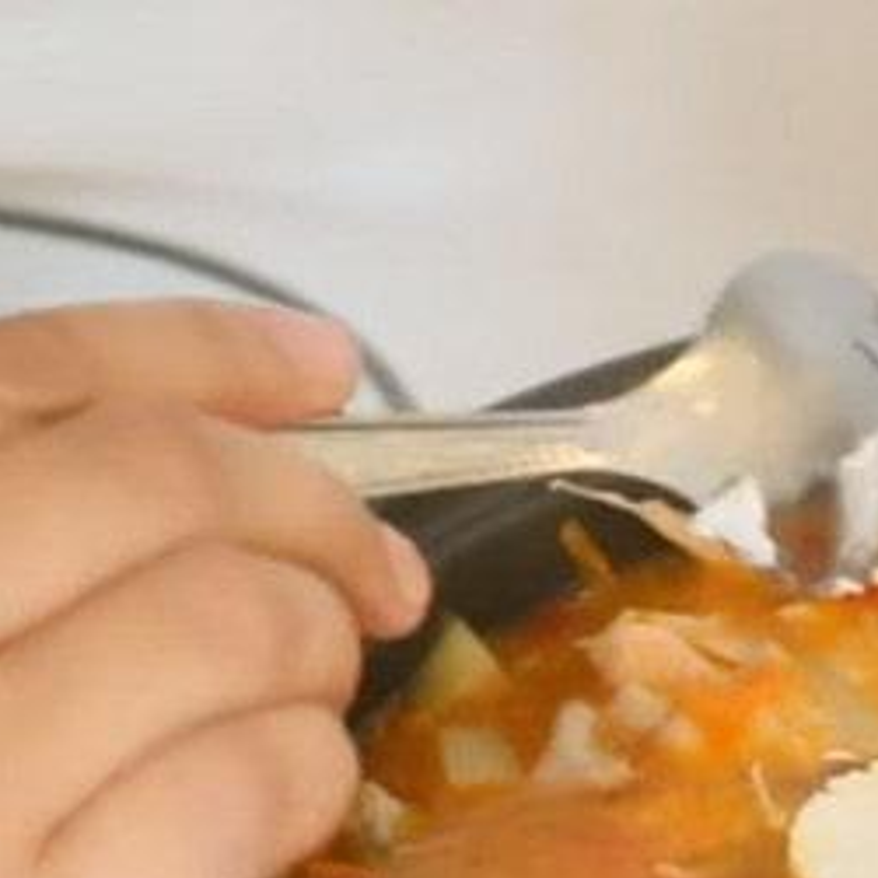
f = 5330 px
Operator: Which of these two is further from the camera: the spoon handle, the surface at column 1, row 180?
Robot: The surface at column 1, row 180.
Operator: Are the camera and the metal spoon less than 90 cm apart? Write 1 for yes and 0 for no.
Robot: 1
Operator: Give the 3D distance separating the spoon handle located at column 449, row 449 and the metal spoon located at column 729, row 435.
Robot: 5.4 cm.
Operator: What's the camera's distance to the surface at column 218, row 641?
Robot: 55.3 cm.
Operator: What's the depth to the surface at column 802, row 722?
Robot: 71.1 cm.
